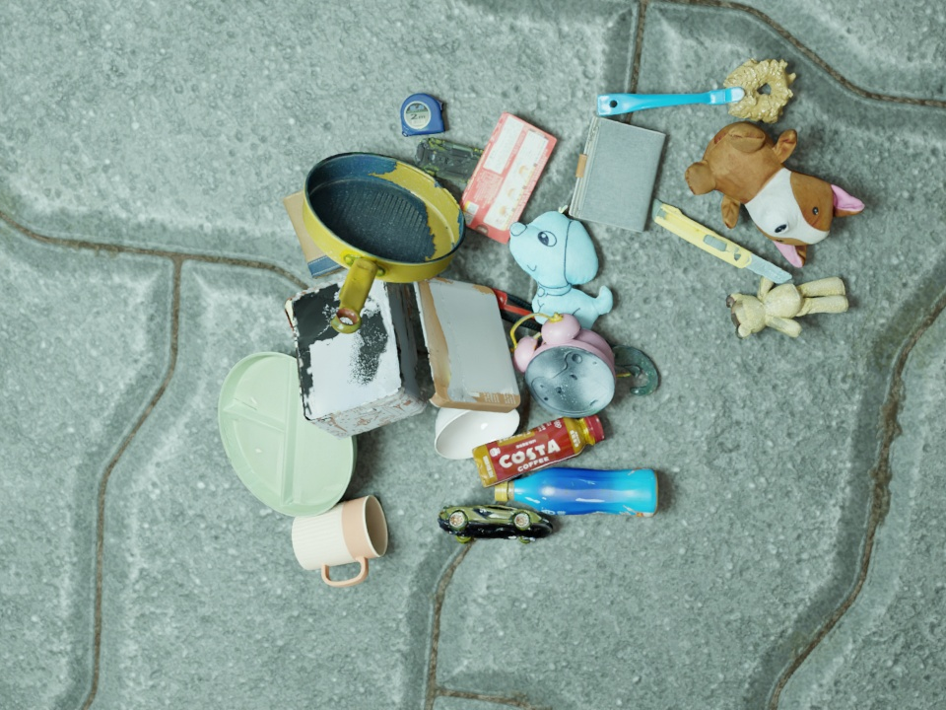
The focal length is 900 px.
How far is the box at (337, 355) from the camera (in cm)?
119.8
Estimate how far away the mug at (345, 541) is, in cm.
122.6
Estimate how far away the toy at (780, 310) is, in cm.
117.8
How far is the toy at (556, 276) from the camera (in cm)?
118.1
